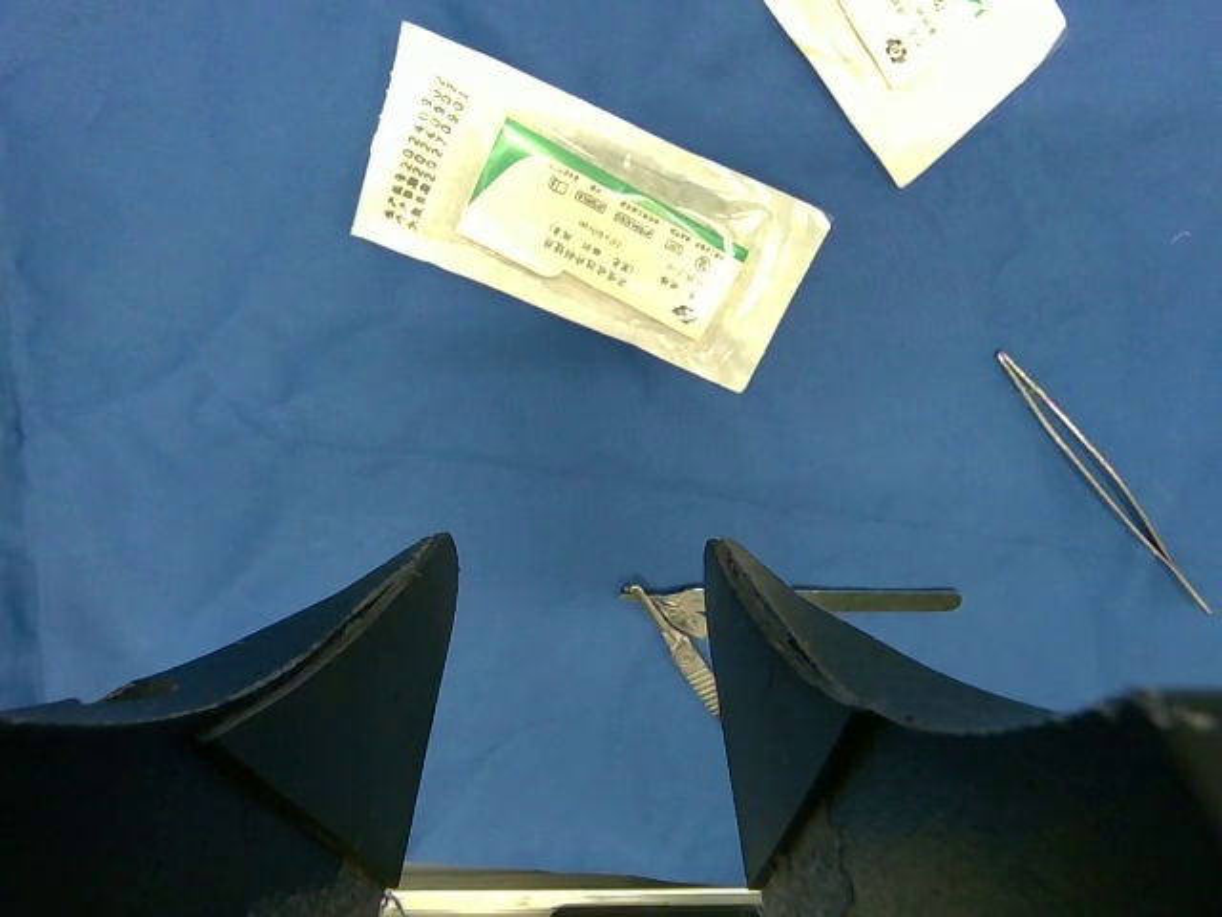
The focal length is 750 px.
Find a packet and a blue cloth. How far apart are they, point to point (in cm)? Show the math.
Packet: pixel (506, 182), depth ~ 21.5 cm
Blue cloth: pixel (256, 400), depth ~ 24.1 cm
Offset in the image plane ~ 10.3 cm
Depth offset = 24.1 - 21.5 = 2.6 cm
Total distance = sqrt(offset in the image plane**2 + depth offset**2) = sqrt(10.3**2 + 2.6**2) = 10.6 cm
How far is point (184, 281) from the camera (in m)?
0.23
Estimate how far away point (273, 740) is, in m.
0.07
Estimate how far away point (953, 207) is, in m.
0.23
